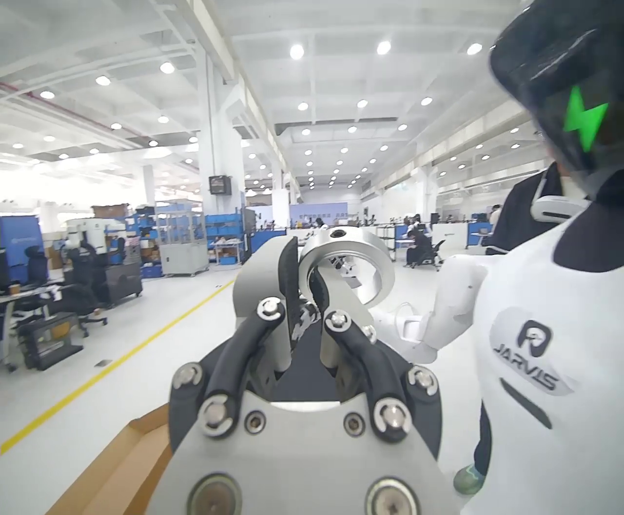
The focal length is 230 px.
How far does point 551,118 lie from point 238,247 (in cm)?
678.3

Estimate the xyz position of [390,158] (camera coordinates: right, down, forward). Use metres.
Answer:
(2.922, -3.486, 7.850)

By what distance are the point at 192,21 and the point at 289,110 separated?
340.5 centimetres

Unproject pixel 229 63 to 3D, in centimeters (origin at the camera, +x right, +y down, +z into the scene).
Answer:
(-151.2, -397.9, 450.0)

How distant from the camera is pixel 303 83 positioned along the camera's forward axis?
218.00 inches

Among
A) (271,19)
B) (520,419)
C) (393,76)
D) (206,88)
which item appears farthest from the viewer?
(393,76)

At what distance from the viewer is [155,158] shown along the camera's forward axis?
7.03 meters

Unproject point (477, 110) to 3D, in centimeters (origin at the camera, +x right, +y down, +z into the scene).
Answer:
(471.7, -407.2, 599.5)

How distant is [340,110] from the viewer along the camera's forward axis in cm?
654.2

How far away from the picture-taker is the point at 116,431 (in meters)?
1.44

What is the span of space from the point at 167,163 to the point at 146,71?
2.79 m

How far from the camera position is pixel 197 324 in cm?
310.5

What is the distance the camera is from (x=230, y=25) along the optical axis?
4071 millimetres

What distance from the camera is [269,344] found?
8.3cm

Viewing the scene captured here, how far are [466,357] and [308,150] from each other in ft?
24.90

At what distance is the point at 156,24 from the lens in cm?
375.8

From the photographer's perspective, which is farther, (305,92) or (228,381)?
(305,92)

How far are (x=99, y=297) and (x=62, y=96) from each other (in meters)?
5.04

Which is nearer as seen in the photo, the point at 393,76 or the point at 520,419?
the point at 520,419

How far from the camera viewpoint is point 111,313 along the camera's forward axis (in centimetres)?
354.7

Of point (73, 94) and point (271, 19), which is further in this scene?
point (73, 94)

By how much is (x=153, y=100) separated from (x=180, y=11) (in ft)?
8.53

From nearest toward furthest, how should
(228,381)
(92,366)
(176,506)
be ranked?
(176,506), (228,381), (92,366)
